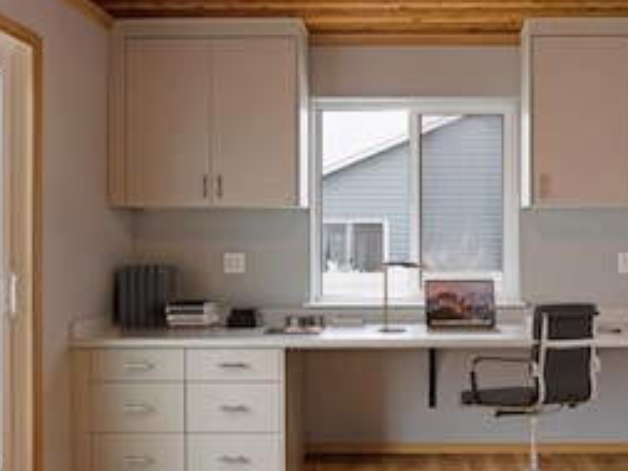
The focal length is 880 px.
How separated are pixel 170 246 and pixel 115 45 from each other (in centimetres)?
111

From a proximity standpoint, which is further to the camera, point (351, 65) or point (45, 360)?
point (351, 65)

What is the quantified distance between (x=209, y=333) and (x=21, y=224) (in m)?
1.10

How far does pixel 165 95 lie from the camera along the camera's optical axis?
4.68 meters

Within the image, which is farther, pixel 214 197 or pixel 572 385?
pixel 214 197

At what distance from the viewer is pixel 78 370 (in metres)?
4.16

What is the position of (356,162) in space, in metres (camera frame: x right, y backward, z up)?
(0.25, -5.08, 0.42)

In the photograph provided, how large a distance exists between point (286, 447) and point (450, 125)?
6.84 feet

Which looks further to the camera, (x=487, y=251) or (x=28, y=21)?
(x=487, y=251)

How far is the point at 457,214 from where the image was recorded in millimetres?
4993

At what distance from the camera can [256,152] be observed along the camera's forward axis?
4.62 m

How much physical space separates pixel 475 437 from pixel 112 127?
259cm

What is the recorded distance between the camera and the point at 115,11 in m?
4.60

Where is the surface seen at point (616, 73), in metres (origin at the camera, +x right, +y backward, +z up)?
(1.58, -4.45, 0.84)

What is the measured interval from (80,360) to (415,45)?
2481mm

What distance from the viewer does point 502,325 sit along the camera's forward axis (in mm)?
4726

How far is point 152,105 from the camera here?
4.68 metres

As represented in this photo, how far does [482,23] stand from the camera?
15.2 feet

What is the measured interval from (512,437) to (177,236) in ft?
7.22

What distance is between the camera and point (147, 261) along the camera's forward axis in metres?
5.04

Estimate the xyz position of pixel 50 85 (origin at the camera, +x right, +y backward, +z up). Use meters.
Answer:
(-1.14, -4.01, 0.65)
